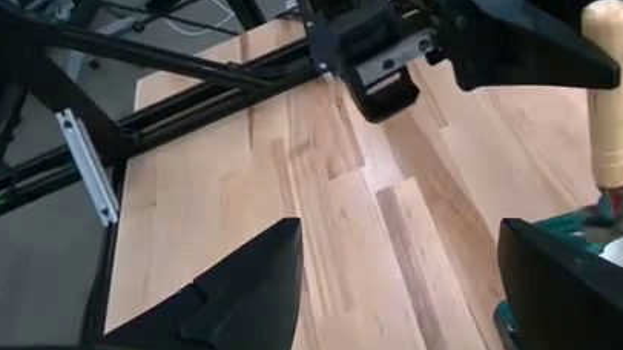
(1) I want to touch the wooden handle at <606, 13>. How should I move, in my own frame? No need to be exact. Say it as you would aloud.
Solution: Eight centimetres to the right; four centimetres up; nine centimetres forward.
